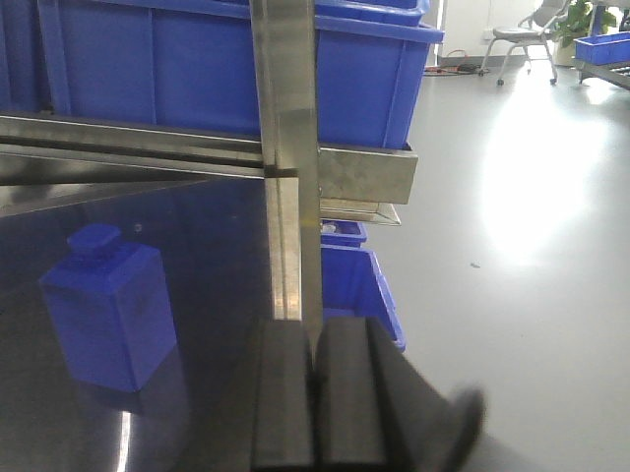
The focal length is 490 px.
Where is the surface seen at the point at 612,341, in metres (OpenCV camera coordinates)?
(0.826, 0.340, 1.365)

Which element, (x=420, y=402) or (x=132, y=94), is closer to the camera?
(x=420, y=402)

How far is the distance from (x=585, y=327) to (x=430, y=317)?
1.430 ft

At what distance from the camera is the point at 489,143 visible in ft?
9.238

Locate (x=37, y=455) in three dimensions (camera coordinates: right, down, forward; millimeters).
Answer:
(-141, 120, 246)

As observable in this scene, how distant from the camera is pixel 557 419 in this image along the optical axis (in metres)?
1.141

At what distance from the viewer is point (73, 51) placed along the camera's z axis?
560 mm

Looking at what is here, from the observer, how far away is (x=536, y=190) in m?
2.239

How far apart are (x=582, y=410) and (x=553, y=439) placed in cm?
12.6

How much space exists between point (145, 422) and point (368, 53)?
0.475m

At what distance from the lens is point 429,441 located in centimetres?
7.3

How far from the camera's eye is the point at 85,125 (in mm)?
566

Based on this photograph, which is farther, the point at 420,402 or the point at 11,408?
the point at 11,408

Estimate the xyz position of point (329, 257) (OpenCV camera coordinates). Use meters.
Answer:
(0.032, 0.091, 1.180)

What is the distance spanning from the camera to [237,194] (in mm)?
512

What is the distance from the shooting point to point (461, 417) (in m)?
0.064

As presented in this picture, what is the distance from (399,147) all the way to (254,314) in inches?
14.97

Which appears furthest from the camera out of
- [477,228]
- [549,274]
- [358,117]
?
[477,228]

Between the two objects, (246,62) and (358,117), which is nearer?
(246,62)

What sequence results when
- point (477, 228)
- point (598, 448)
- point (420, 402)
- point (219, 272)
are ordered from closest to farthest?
point (420, 402) < point (219, 272) < point (598, 448) < point (477, 228)

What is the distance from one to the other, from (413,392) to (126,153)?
22.50 inches

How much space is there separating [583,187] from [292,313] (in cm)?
227.6

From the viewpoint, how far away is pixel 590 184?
7.507 feet
